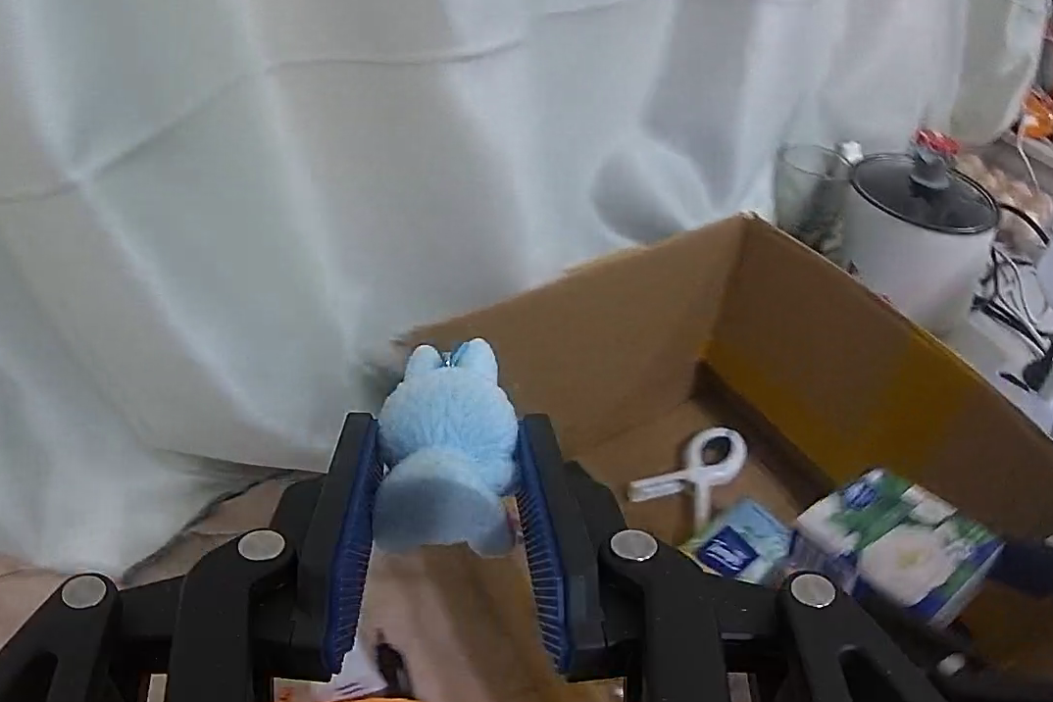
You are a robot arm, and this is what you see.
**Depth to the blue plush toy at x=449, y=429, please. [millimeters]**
That's 112 mm.

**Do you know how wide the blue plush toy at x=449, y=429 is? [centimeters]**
About 2.6 cm, judging by the image.

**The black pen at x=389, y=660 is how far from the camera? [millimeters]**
304 mm or so.

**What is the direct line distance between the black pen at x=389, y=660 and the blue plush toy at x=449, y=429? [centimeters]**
About 27.9 cm.

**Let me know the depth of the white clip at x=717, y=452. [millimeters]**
Somewhere near 395 mm.

